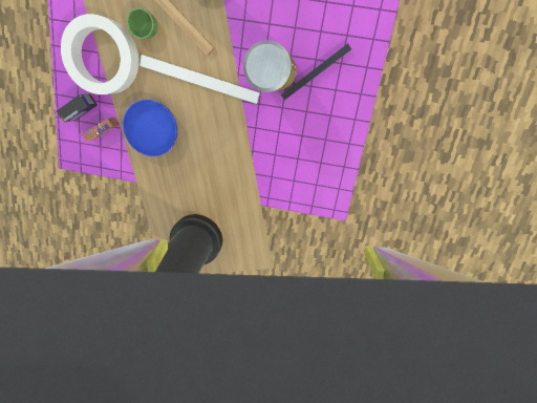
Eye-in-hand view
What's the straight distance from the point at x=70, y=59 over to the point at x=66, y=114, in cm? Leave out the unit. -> 8.2
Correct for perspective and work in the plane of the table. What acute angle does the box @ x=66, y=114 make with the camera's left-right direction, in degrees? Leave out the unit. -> 29
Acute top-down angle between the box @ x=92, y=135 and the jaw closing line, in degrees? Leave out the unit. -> 30
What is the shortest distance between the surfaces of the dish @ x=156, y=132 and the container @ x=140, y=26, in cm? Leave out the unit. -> 8.3
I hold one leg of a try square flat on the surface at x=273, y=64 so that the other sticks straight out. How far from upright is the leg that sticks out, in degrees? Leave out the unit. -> 0
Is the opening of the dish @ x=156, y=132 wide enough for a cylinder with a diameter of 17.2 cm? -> No
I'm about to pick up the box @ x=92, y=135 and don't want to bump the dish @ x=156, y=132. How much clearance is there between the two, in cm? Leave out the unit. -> 1.8
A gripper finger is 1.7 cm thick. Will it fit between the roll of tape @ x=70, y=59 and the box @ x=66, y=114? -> No
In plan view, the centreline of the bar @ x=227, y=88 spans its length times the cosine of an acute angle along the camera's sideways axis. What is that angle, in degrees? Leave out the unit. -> 17
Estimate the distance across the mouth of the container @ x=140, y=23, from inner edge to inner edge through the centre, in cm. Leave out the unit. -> 3.5
